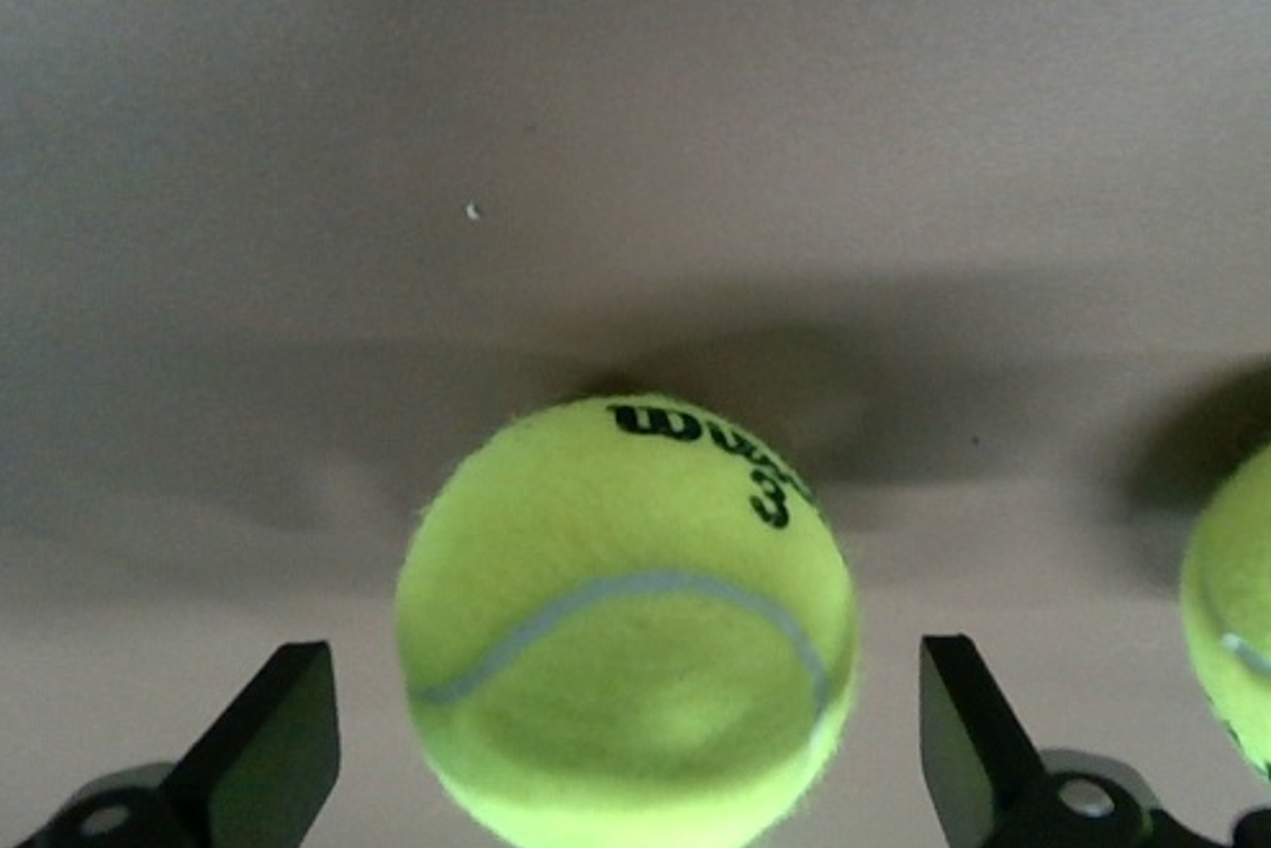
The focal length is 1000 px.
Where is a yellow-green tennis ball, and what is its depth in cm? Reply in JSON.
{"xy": [627, 641], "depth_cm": 11.9}
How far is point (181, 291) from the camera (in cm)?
15.1
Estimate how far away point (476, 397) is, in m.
0.163
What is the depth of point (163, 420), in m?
0.168
